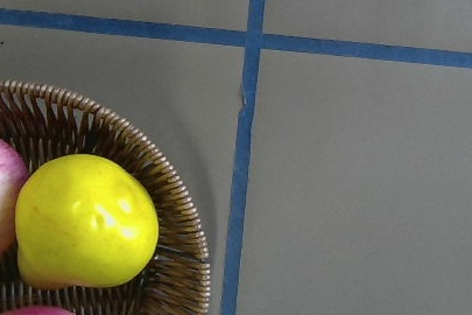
If the camera rolled a half turn around its lens axis, which side of the image would the yellow fruit at pixel 85,217 be on, left or right?
[A] left [B] right
B
Does the yellow fruit at pixel 85,217 appear somewhere other than left of the photo's centre?
[A] yes [B] no
B
